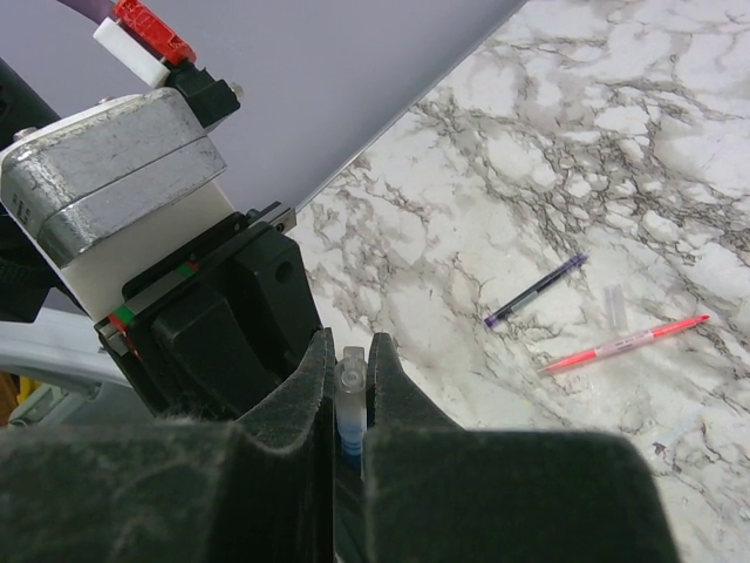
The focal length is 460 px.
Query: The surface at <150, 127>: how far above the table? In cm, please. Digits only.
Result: 38.6
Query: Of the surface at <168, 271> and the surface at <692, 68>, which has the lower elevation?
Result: surface at <692, 68>
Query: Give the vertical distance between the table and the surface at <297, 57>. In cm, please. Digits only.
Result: 14.4
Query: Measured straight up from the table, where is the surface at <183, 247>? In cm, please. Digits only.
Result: 34.2
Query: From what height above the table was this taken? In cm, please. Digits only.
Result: 42.8
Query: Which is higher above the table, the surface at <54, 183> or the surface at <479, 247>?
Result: surface at <54, 183>
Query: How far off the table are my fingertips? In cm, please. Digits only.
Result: 30.6
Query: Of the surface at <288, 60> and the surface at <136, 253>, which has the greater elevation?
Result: surface at <136, 253>
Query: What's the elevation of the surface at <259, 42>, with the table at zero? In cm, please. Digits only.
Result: 18.9
